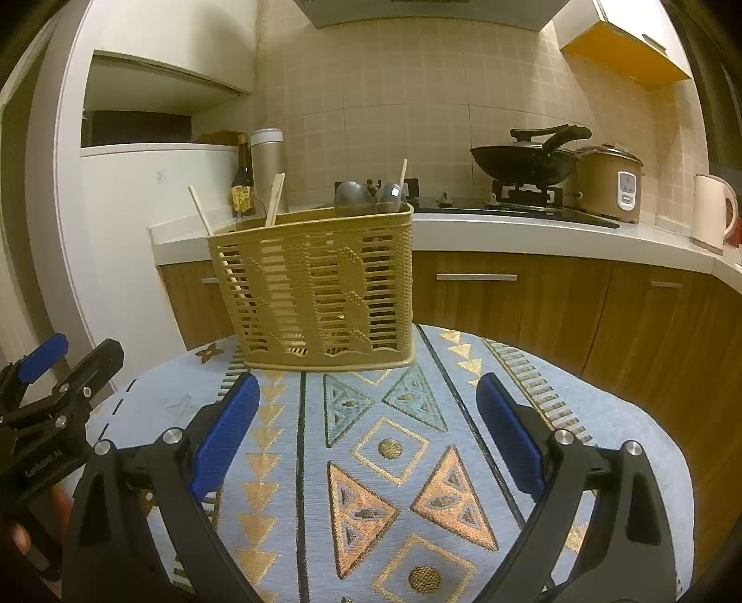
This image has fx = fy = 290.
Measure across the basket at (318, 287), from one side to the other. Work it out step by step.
True size ~ 16.5 cm
Edges: (309, 210), (316, 370)
Apparent size = sqrt((316 - 309)**2 + (370 - 210)**2) = 160 px
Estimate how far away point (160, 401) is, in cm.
23.6
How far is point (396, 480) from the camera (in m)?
0.165
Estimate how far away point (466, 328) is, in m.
0.512
